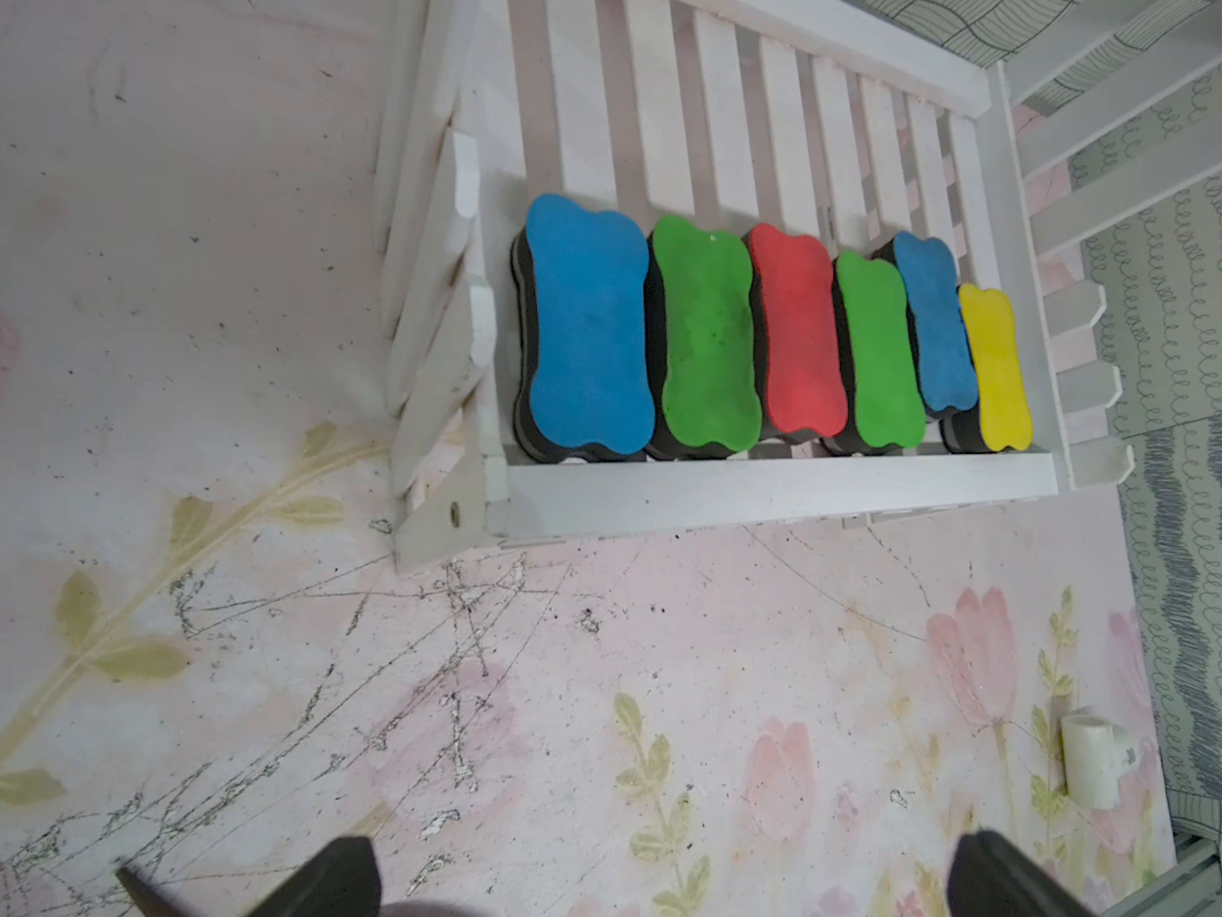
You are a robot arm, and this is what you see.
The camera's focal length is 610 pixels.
- how long the blue-topped eraser located at (582, 412) is? Give it in mm. Leave out the unit.
= 70
- Looking at the blue-topped eraser located at (582, 412), how wide is it? Give it in mm. Leave out the unit.
= 36
